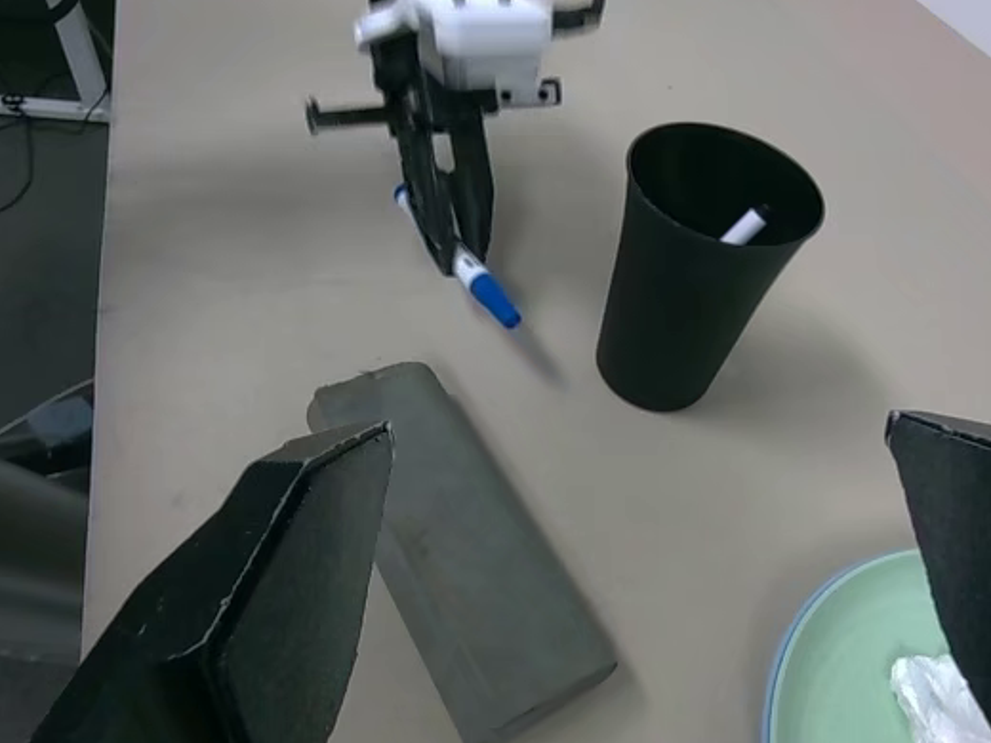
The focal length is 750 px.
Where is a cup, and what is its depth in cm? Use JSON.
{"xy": [696, 271], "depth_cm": 29.5}
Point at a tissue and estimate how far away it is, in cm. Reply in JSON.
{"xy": [946, 717], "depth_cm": 27.1}
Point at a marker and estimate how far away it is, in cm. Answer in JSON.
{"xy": [746, 223], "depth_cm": 31.0}
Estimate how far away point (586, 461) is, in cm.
32.9
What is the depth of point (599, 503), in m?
0.316
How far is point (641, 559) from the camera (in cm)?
30.2
